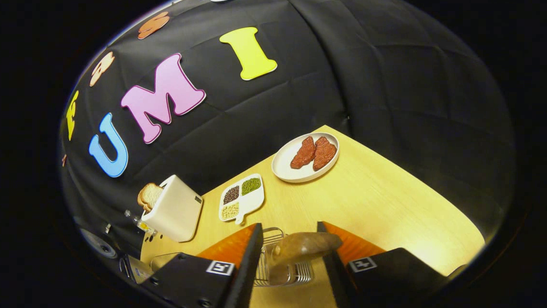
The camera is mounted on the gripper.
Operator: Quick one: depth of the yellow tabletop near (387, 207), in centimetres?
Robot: 20 centimetres
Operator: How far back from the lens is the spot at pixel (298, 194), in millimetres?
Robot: 346 millimetres
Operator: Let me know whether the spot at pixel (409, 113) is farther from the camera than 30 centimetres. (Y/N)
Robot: Y
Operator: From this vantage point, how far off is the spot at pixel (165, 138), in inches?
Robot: 21 inches
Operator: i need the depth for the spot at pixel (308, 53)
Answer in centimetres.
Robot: 56 centimetres
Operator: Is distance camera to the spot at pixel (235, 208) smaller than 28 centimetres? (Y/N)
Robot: N
